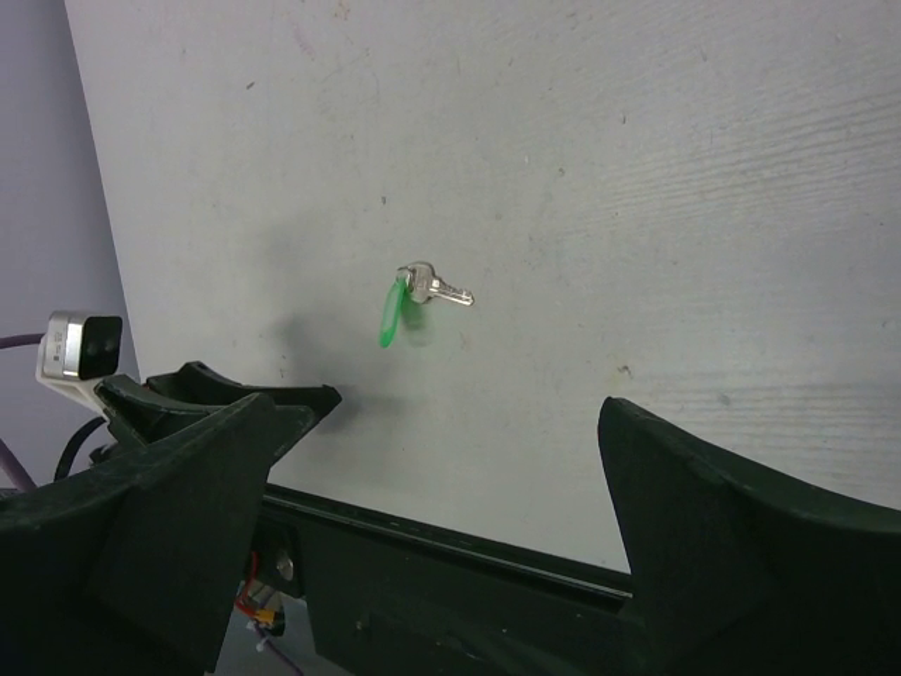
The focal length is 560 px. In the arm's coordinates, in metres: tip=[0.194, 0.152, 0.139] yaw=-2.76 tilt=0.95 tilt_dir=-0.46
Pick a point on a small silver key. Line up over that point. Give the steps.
Small silver key: pixel (424, 285)
Spot straight below the gripper: (655, 329)
Error right in the image ≈ -0.147 m
Error up in the image ≈ 0.008 m
Image right, in the arm's axes = (cos(yaw), sin(yaw)) = (cos(-2.76), sin(-2.76)) = (-0.928, -0.372)
Image up, in the arm's axes = (-sin(yaw), cos(yaw)) = (0.372, -0.928)
Move = error right · image right + error up · image up = -0.147 · (-0.928, -0.372) + 0.008 · (0.372, -0.928) = (0.139, 0.047) m
Goal = tip + move = (0.194, 0.152) + (0.139, 0.047) = (0.333, 0.199) m
Length of the move = √(0.139² + 0.047²) = 0.147 m
Lined up already (within 0.02 m)? 0.147 ≥ 0.02, so no
